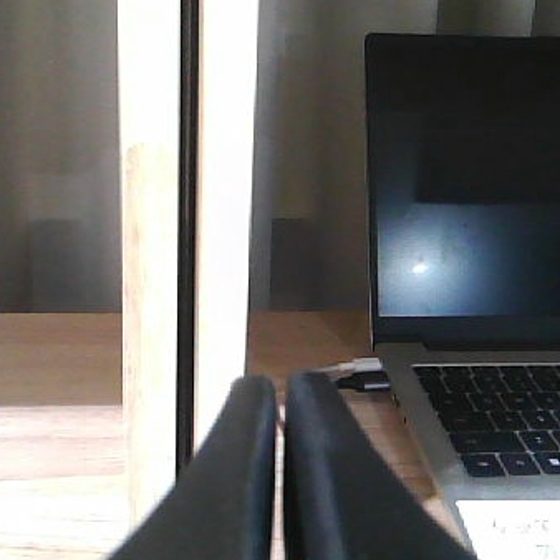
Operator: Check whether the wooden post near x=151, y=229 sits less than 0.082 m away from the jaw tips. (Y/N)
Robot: N
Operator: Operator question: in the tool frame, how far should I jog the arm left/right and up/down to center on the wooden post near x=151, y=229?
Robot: left by 0.038 m and down by 0.025 m
